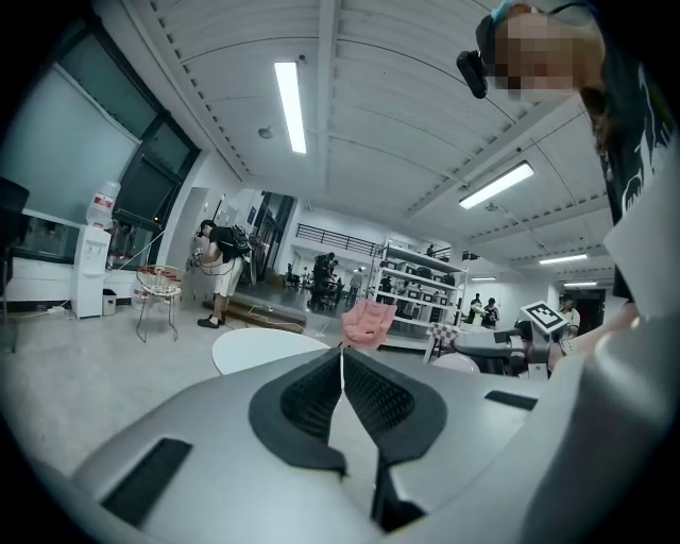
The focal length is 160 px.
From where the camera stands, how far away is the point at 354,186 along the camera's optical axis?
9.579ft

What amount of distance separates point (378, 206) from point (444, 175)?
1.548m

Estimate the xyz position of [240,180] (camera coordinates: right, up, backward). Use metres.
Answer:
(-2.217, 2.030, -2.958)

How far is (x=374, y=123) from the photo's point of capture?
149.4 cm

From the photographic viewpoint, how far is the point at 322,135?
164.5 centimetres

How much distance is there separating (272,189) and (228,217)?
121.4 centimetres

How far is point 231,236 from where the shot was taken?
1.785 metres

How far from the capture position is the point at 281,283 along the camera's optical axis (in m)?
5.066

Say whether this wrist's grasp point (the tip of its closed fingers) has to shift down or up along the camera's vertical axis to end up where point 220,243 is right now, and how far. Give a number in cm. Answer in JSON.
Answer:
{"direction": "up", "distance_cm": 40.6}

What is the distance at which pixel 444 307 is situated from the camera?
9.461 ft

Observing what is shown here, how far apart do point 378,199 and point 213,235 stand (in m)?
2.995

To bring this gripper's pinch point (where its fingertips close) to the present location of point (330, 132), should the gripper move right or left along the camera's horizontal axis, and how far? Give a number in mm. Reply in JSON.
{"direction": "left", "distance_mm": 125}

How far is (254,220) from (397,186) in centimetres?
376.0

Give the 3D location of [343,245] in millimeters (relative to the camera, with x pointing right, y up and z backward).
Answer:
(107, 826, -5196)

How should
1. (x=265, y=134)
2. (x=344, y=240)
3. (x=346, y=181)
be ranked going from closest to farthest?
1. (x=265, y=134)
2. (x=346, y=181)
3. (x=344, y=240)

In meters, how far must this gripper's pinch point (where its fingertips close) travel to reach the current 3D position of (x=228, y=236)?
2.237

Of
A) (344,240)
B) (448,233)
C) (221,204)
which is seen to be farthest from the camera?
(344,240)

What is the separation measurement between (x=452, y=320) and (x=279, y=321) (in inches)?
140.90

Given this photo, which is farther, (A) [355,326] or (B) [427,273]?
(B) [427,273]

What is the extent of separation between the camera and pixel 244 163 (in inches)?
104.09

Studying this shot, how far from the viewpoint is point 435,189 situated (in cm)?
232.4

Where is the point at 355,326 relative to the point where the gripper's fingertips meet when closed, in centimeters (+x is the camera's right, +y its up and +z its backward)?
(20.7, -74.6, -212.1)

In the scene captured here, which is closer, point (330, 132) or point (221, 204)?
point (330, 132)

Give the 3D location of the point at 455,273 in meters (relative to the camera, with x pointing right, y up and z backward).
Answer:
(2.612, -0.055, -3.208)

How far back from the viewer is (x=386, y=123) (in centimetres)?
145.4

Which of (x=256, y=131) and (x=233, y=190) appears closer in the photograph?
(x=256, y=131)

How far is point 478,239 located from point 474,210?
1.235 meters
